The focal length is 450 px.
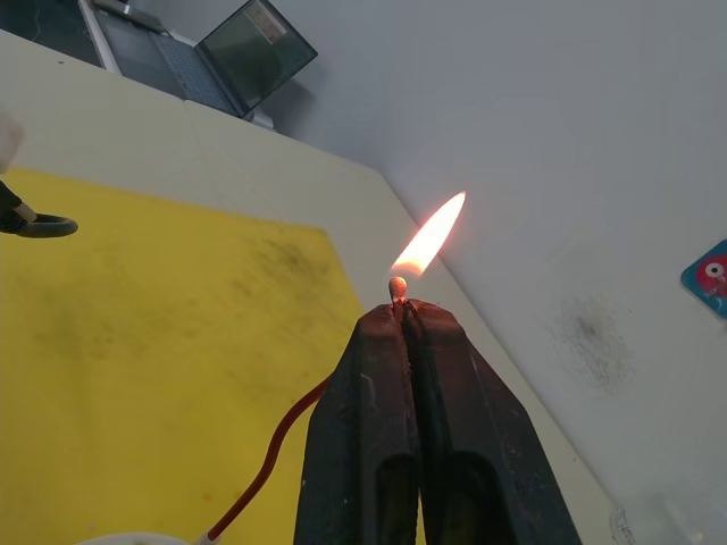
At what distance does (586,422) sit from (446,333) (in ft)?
1.879

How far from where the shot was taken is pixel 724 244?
489mm

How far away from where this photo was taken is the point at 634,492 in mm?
506

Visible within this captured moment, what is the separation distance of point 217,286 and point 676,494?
531mm

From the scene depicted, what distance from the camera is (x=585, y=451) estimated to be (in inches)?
21.60

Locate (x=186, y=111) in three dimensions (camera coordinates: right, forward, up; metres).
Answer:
(-0.226, 0.568, 0.206)

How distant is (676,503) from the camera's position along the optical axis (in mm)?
473

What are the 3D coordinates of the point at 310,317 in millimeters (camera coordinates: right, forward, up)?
(-47, 406, -42)

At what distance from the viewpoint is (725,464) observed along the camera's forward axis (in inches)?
18.04

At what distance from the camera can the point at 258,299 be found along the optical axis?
380 mm

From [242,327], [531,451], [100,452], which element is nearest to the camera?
[531,451]

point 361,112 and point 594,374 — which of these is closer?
point 594,374

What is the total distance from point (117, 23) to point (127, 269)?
95.4 centimetres

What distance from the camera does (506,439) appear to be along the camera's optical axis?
0.205 ft

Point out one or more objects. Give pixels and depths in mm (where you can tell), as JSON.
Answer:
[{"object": "red candle", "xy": [268, 462]}, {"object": "short match", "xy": [398, 288], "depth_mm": 110}]

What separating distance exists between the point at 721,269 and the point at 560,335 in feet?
0.633

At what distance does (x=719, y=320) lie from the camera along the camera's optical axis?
482mm

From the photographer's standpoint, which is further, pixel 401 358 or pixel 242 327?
pixel 242 327
